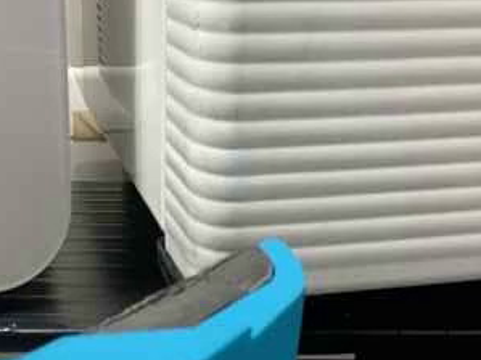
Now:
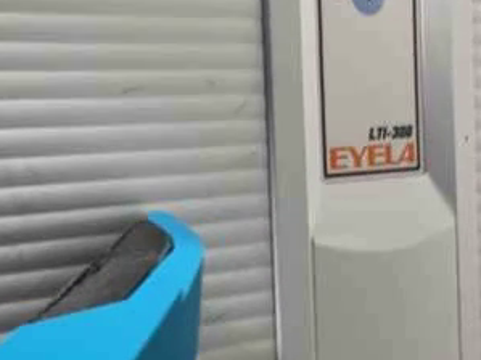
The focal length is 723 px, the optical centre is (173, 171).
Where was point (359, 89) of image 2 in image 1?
out of view
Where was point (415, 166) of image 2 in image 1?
out of view
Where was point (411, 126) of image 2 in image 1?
out of view
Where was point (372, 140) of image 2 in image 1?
out of view
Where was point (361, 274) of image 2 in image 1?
out of view
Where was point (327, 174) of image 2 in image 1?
out of view
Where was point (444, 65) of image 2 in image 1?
out of view
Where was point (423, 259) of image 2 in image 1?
out of view
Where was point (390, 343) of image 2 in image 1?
out of view
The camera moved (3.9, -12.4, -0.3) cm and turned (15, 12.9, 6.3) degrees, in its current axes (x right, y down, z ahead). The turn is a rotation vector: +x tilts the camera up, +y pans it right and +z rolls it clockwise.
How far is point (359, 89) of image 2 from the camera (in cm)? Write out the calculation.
In image 1: out of view, so can't triangulate
Estimated depth ≈ 21.5 cm
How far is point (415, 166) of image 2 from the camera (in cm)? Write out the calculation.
In image 1: out of view, so can't triangulate
Estimated depth ≈ 22.3 cm
